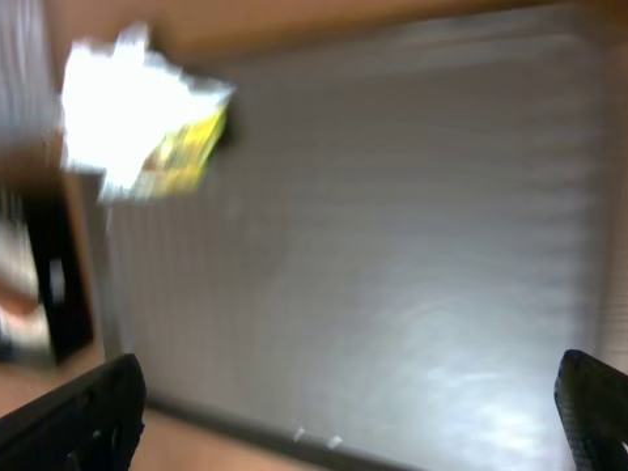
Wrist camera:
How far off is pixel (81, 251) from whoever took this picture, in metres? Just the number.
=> 0.42
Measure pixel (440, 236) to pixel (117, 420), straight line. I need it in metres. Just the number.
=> 0.21
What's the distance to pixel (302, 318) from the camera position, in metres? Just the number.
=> 0.31
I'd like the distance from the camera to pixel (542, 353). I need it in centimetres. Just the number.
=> 24
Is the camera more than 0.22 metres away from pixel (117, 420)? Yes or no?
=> no
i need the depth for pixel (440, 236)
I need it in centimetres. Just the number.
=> 25
